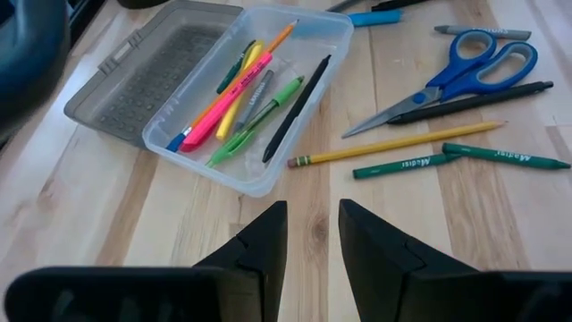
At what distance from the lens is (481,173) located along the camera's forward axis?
0.756 ft

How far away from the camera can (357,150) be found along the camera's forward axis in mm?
257

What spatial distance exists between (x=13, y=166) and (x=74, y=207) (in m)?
0.125

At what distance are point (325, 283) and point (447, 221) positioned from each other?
10.2cm

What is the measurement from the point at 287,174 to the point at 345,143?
0.201 feet

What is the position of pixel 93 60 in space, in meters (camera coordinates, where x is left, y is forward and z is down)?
(0.290, 0.426, -0.154)

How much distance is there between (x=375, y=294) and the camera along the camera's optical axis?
73 mm

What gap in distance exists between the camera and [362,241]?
80 mm

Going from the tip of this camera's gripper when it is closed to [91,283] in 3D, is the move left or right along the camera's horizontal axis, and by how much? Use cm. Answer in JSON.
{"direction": "left", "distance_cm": 3.4}

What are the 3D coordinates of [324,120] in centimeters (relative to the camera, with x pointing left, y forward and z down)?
(-3.6, 28.7, -4.3)

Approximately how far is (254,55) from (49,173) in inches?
10.49

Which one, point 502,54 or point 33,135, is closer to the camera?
point 502,54

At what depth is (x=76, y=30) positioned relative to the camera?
46.7cm

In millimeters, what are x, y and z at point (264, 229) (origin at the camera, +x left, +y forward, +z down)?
(6, 79, 18)

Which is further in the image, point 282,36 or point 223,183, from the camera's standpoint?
point 282,36

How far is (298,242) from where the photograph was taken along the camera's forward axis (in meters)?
0.230

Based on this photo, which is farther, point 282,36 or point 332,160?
point 282,36

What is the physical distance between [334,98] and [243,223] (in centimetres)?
15.5

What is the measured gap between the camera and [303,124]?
0.264 m

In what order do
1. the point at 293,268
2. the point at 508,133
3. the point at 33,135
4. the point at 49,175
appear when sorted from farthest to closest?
the point at 33,135 > the point at 49,175 > the point at 508,133 > the point at 293,268

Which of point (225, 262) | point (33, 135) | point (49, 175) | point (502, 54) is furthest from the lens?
point (33, 135)

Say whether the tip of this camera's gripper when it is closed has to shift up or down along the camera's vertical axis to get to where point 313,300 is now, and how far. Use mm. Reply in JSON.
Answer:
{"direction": "down", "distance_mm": 79}

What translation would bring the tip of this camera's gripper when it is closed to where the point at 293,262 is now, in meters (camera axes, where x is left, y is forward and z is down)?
(0.006, 0.113, 0.057)

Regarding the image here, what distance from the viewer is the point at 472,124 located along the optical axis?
24.9 cm

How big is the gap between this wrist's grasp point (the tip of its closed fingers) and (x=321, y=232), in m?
0.128

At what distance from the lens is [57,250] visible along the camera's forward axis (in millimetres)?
268

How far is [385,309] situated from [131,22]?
1.791 feet
